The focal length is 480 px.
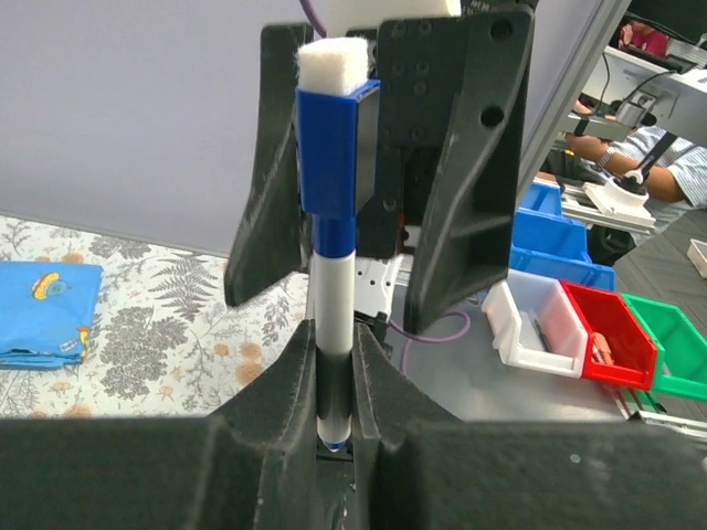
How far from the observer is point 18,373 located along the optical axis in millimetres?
535

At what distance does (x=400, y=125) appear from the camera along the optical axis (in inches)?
7.91

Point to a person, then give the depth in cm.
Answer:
(705, 172), 127.7 cm

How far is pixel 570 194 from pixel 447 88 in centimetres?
131.7

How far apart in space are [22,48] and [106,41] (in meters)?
0.12

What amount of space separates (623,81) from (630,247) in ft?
2.54

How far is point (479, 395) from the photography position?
27.09 inches

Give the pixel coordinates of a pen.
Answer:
[335,298]

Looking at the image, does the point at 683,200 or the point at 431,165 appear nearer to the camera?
the point at 431,165

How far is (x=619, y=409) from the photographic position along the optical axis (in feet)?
2.44

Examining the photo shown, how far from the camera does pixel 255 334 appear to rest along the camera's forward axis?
0.68 meters

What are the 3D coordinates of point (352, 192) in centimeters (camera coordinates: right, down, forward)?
(0.0, -1.3, 8.8)

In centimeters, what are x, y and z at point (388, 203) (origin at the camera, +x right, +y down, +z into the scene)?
(1.5, -2.7, 21.3)

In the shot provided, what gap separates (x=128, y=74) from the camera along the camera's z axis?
67.6cm

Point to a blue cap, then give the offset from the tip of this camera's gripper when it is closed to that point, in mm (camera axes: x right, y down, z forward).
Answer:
(327, 155), offset (0, -40, -64)

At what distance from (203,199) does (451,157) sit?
0.70m

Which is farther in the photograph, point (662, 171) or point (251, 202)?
point (662, 171)

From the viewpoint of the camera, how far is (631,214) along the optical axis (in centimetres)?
127.8

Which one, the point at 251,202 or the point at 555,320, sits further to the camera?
the point at 555,320

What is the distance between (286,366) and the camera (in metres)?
0.10
